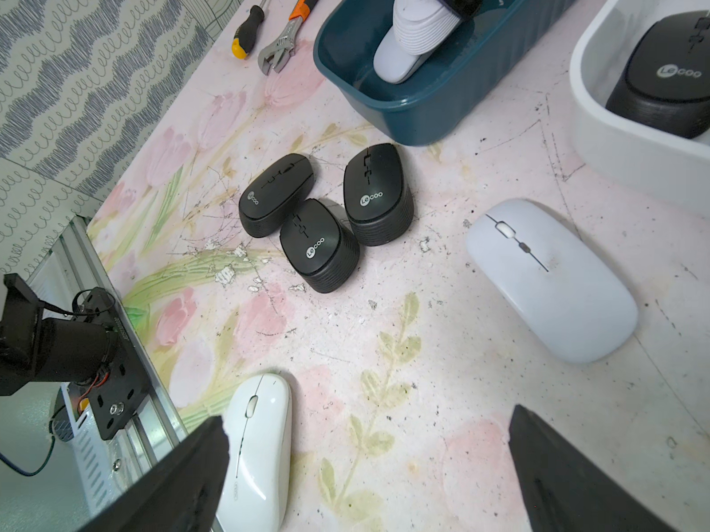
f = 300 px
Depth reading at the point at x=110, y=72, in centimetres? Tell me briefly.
Around 49.4 cm.
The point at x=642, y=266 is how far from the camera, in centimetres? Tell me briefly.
18.2 cm or so.
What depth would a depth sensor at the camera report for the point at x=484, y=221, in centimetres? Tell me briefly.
Approximately 21.6 cm.
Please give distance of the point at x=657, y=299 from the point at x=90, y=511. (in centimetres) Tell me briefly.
Roughly 52.2 cm in a straight line.
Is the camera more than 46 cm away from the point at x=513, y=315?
no
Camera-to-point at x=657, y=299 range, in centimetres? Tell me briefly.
Looks like 17.4 cm.
